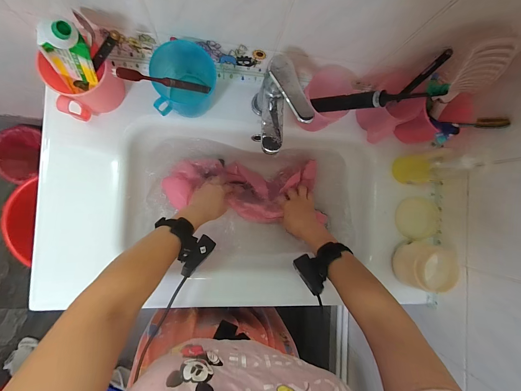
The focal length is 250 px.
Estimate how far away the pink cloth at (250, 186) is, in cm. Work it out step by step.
Edge pixels: (161, 186), (313, 188)
Actual size ≈ 34.5 cm
Size in the image = sqrt((313 - 161)^2 + (188 - 186)^2) = 152 px
Distance from the camera = focal length * actual size / size in the image = 250 * 34.5 / 152 = 56.7 cm
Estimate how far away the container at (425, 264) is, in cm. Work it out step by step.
Edge pixels: (391, 267), (459, 267)
Actual size ≈ 13.9 cm
Size in the image = 459 - 391 = 68 px
Distance from the camera = focal length * actual size / size in the image = 250 * 13.9 / 68 = 51.1 cm
